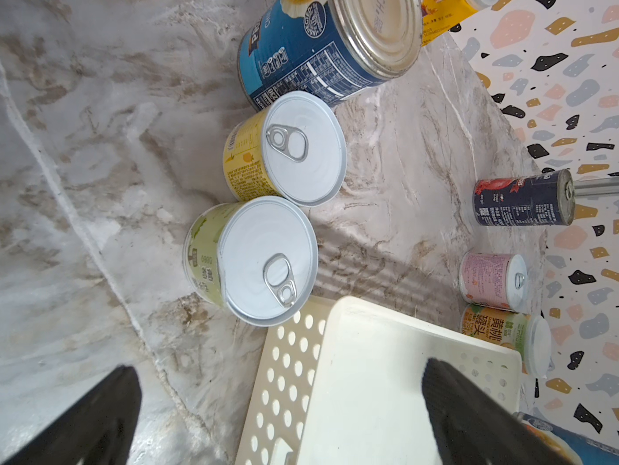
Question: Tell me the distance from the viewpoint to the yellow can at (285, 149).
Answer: 7.7 inches.

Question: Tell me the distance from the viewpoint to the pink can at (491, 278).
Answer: 16.3 inches.

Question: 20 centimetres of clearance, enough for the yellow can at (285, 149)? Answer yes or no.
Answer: Yes.

